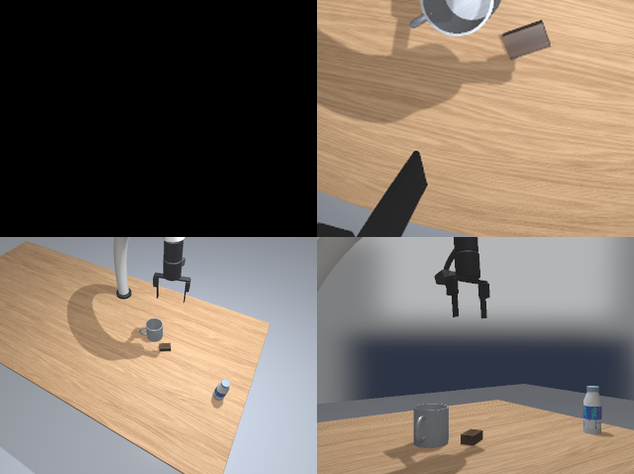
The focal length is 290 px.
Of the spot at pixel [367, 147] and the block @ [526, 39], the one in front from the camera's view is the block @ [526, 39].
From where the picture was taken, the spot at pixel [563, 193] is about 498 mm away.
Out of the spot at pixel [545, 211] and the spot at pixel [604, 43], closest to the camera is the spot at pixel [604, 43].
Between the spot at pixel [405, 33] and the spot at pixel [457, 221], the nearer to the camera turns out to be the spot at pixel [405, 33].
